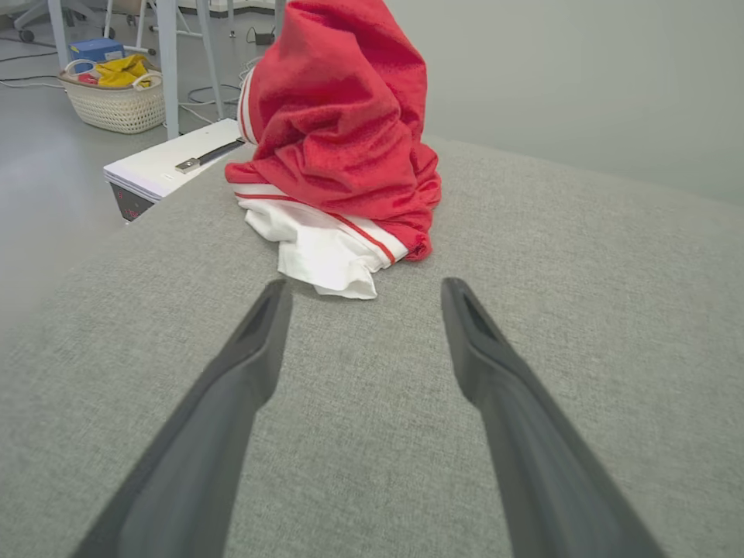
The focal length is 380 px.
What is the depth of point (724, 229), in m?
0.32
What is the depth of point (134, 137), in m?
1.19
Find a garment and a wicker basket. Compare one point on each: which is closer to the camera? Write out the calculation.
Garment: at (340, 132), depth ≈ 22.2 cm
Wicker basket: at (115, 105), depth ≈ 110.7 cm
Compare the depths: 22.2 < 110.7
Closer: garment
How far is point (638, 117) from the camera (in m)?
0.55
